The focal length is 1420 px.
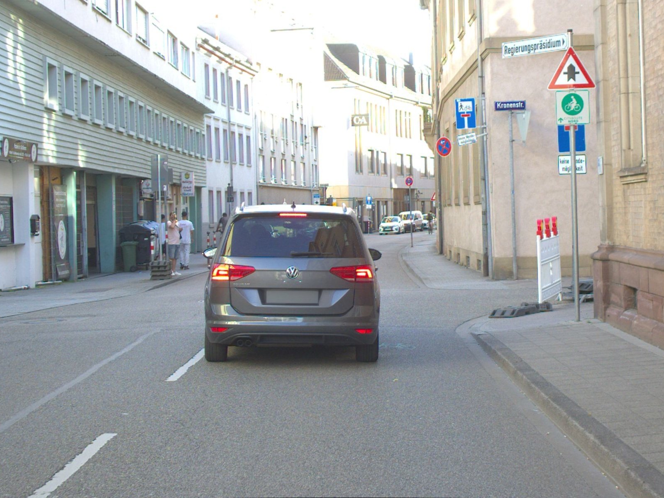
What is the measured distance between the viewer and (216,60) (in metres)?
67.3

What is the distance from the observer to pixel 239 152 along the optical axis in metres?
73.1

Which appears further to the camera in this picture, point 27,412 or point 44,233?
point 44,233

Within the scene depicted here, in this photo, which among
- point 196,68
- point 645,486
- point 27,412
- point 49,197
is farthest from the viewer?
point 196,68

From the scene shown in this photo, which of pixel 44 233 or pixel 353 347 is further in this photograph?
pixel 44 233

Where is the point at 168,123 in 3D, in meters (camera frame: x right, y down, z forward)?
(-5.89, -4.50, 51.35)

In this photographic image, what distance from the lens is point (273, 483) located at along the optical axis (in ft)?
27.4

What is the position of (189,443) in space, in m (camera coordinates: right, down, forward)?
(-0.97, 1.31, 9.66)

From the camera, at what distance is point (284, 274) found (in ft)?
44.8

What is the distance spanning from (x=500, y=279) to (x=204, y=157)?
3310 centimetres

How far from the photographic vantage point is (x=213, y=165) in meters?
64.0

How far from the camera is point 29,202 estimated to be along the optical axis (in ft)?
109

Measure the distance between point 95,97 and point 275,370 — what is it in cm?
2549

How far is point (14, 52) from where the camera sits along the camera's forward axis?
30.1m

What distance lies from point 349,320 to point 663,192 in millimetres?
3635

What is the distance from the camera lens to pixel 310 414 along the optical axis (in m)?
11.2

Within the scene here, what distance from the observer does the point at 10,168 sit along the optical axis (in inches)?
1247

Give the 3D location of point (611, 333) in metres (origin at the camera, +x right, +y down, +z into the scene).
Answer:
(3.19, 0.96, 16.23)

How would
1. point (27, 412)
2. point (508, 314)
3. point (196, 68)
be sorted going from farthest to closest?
point (196, 68) → point (508, 314) → point (27, 412)

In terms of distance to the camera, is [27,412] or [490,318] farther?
[490,318]

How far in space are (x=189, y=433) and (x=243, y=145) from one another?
6385 cm

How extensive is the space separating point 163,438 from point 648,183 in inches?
292

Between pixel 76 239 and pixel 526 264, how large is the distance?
43.4ft
